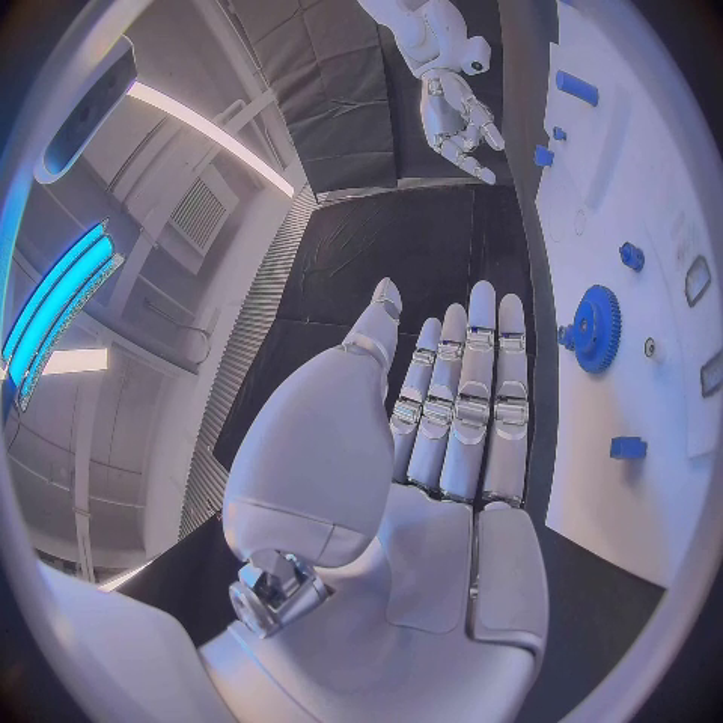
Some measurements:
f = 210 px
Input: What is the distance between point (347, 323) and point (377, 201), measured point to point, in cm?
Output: 67.8 cm
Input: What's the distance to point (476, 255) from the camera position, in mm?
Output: 749 mm
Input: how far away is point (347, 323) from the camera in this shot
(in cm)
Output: 91.6 cm
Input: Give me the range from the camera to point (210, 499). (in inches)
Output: 40.8 in
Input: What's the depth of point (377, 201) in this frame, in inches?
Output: 42.8 in
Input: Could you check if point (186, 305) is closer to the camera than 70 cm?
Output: Nope
